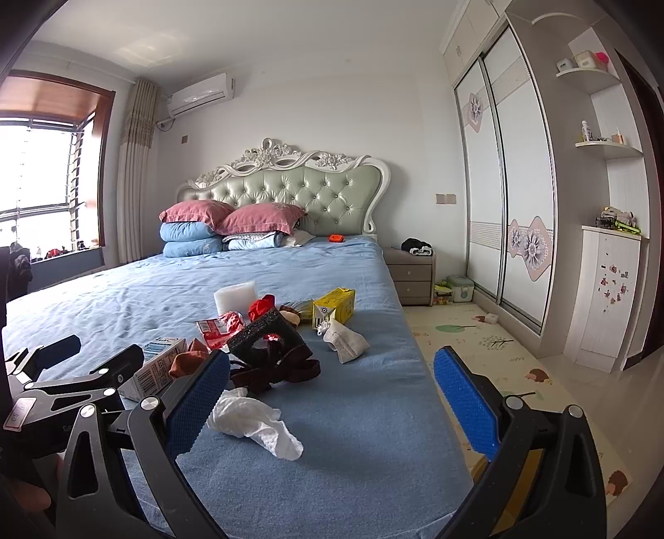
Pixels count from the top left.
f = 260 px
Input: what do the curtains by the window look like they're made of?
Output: They look like they're made of a beige fabric.
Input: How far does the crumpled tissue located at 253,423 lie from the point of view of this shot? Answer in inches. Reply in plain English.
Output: 6.7 inches or so.
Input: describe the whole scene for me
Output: It's a bright bedroom with a large bed, a window on the left and a sliding-door wardrobe on the right. A pile of mixed items, including crumpled white tissue and a yellow box, sits on the bed between the gripper jaws. Pillows are stacked at the head of the bed, and an air conditioner hangs on the wall.
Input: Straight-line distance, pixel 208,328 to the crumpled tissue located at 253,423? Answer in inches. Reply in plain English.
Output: About 10.9 inches.
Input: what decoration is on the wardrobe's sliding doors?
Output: flower designs on pinkish panels
